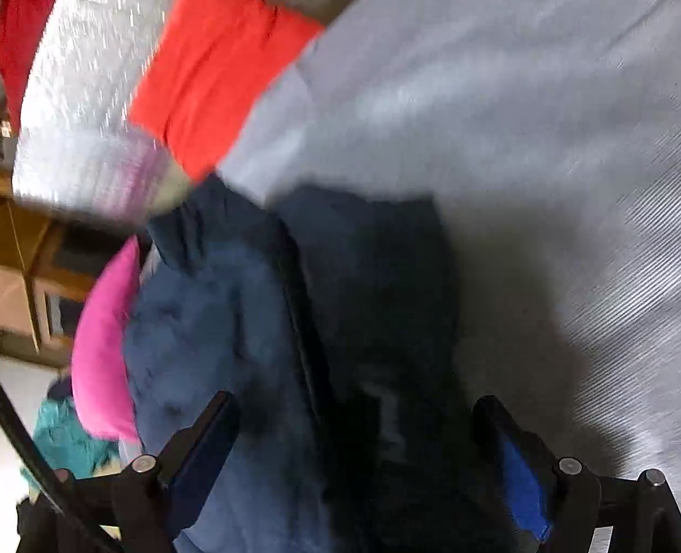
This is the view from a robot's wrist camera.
Is distance camera to the spot at x=399, y=56 smaller than 6 inches? Return a boolean.
=> False
Is distance camera to the spot at x=149, y=99 smaller than 40 inches? Return a boolean.
=> True
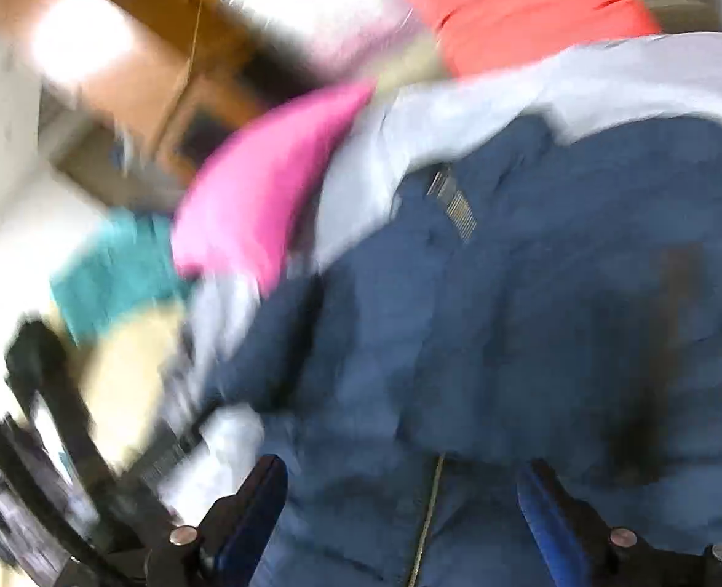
Is distance camera to the spot at x=202, y=234 smaller than 50 inches? Return a boolean.
=> True
Is distance camera to the spot at x=297, y=38 smaller than 70 inches? Return a boolean.
=> True
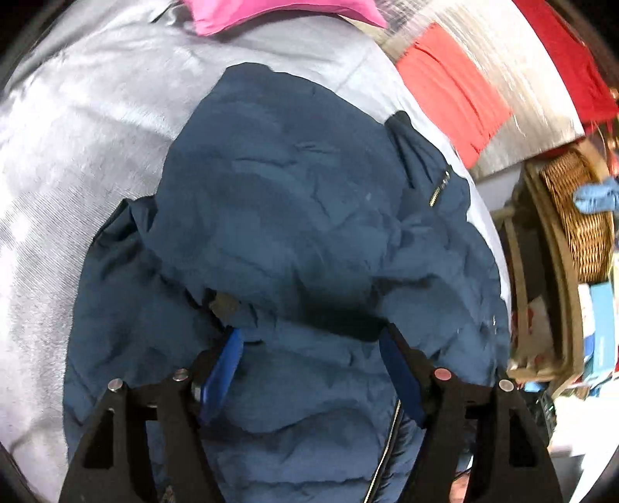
Is distance camera to the spot at x=176, y=149 smaller than 9.3 inches? Return a boolean.
=> True
Is distance camera to the spot at x=435, y=291 smaller than 3 inches? Return a boolean.
=> False
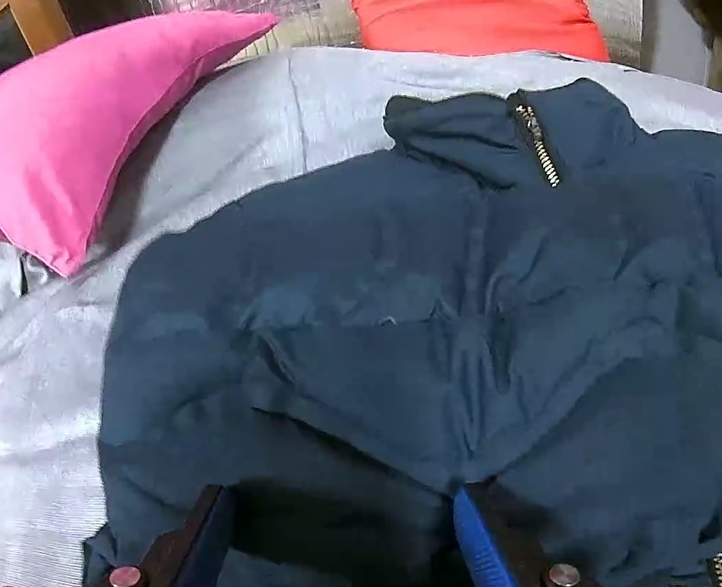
Is distance camera to the spot at x=223, y=292 smaller than 3 inches? Return a boolean.
=> False
Is distance camera to the spot at x=328, y=59 smaller than 7.9 inches? Return a boolean.
=> False
